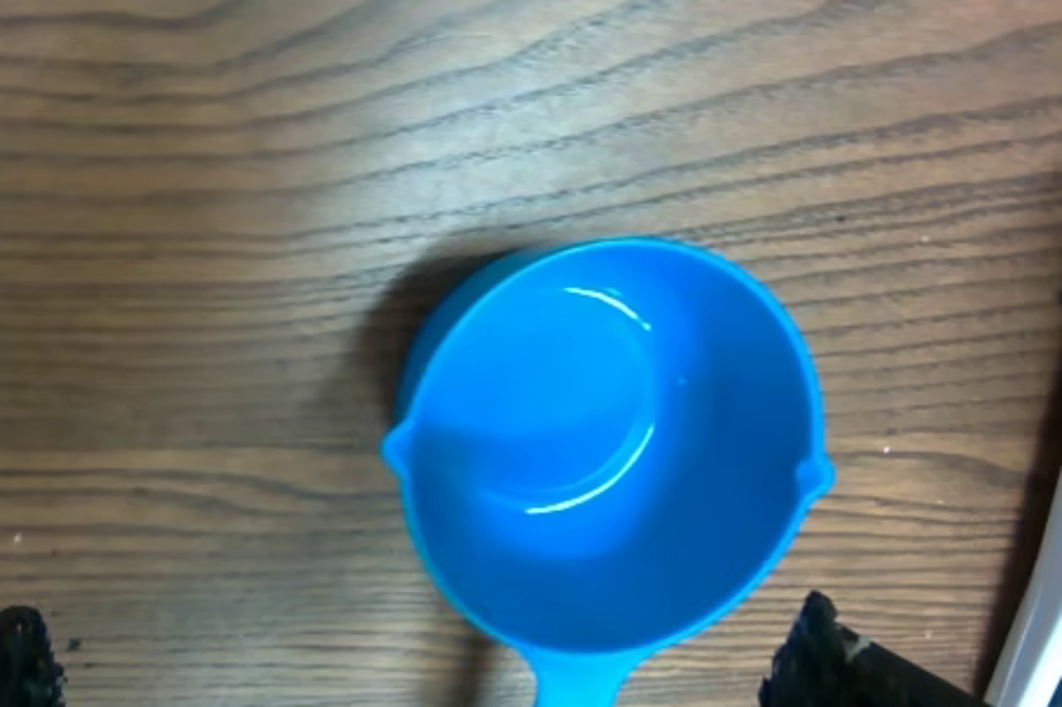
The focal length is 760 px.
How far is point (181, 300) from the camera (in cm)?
17.7
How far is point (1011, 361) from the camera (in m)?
0.212
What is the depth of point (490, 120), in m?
0.177
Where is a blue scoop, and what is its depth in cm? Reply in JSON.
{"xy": [604, 448], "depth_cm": 19.6}
